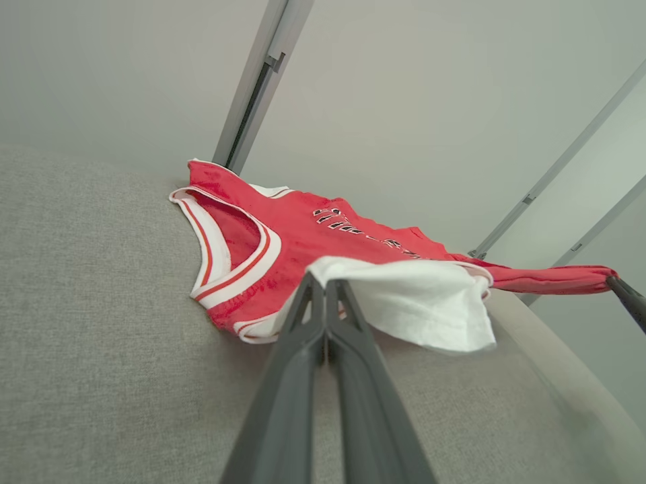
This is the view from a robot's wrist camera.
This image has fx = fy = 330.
How far off is the spot at pixel (58,148) from whoever took this picture?
[A] 22 centimeters
[B] 35 centimeters
[C] 57 centimeters
C
Tell me how far into the scene the spot at pixel (599,224) sits, measured from the camera.
[A] 38 centimeters
[B] 64 centimeters
[C] 108 centimeters
C
Based on this photo, what's the distance between the spot at pixel (58,148) and the spot at pixel (76,120)?
[A] 6 centimeters
[B] 4 centimeters
[C] 19 centimeters
[D] 11 centimeters
A
